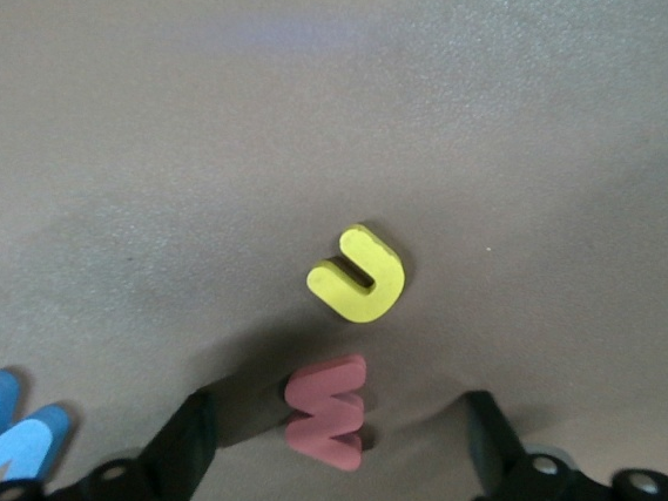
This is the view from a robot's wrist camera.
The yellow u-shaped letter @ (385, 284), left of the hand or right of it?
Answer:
right
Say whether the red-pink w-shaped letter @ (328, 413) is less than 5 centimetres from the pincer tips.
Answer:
yes
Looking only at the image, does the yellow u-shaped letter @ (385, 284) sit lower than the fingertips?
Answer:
no
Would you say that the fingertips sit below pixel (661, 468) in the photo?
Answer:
no
